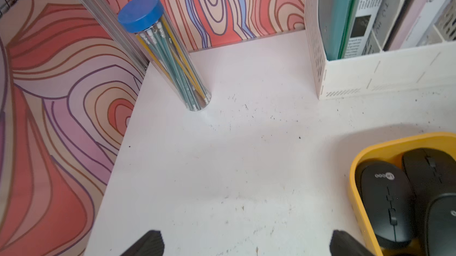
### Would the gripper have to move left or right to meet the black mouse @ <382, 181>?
right

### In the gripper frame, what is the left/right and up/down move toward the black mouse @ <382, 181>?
right 17.5 centimetres / down 6.1 centimetres

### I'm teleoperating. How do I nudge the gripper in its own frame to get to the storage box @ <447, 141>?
right 26.2 centimetres / down 2.1 centimetres / forward 14.4 centimetres

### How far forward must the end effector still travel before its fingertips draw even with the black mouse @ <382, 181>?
12.0 centimetres

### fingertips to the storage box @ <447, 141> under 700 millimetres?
yes

